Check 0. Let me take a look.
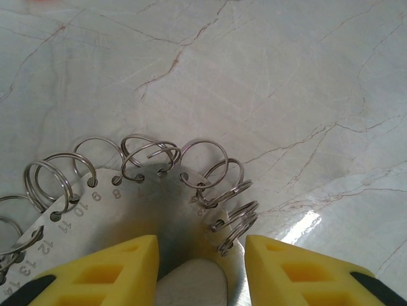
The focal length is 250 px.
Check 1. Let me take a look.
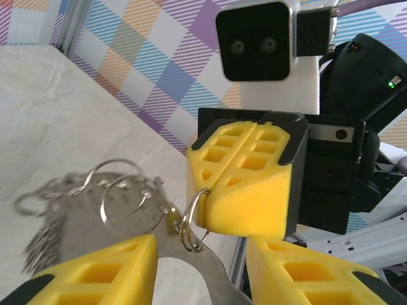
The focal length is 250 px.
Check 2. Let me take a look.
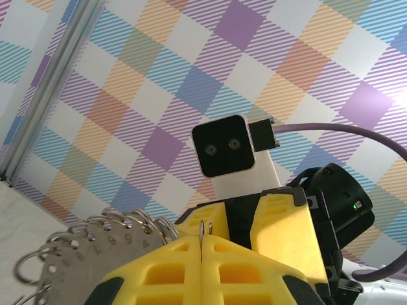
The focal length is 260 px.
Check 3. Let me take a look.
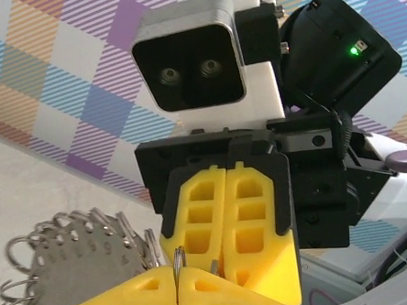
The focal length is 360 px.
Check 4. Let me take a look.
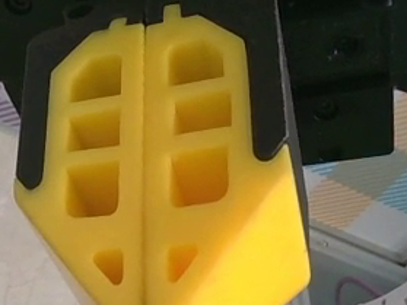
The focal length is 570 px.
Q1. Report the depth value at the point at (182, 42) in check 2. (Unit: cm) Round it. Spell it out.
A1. sixty-two centimetres

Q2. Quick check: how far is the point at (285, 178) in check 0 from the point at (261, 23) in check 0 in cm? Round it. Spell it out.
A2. eight centimetres

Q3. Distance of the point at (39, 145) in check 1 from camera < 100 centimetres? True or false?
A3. true

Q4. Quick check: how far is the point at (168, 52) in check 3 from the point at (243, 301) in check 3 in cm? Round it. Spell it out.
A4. ten centimetres

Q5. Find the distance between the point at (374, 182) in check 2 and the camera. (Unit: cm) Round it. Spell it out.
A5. sixty-one centimetres

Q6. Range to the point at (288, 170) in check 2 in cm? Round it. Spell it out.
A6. sixty-three centimetres

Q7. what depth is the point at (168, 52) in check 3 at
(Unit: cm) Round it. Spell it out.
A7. fourteen centimetres

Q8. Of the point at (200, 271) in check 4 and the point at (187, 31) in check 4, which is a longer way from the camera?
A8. the point at (187, 31) in check 4

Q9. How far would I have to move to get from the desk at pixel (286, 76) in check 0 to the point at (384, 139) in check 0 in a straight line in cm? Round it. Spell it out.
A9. six centimetres

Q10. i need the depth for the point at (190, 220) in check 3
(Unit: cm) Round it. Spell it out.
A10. fifteen centimetres

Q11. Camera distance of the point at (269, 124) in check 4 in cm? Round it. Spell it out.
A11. nine centimetres

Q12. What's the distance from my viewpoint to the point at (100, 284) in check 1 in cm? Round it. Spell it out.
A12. six centimetres

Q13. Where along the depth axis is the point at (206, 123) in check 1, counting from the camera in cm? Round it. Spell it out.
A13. seventeen centimetres

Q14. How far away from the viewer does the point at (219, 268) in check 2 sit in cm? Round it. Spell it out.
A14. seven centimetres

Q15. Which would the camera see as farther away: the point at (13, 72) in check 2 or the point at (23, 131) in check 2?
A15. the point at (23, 131) in check 2

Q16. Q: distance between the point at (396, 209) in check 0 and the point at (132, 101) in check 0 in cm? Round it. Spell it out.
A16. fourteen centimetres

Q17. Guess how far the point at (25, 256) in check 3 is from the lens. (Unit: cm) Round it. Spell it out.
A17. fifty-two centimetres

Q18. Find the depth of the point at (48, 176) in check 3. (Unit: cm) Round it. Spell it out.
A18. sixty-six centimetres

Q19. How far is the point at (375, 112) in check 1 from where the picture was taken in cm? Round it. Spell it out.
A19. twenty centimetres

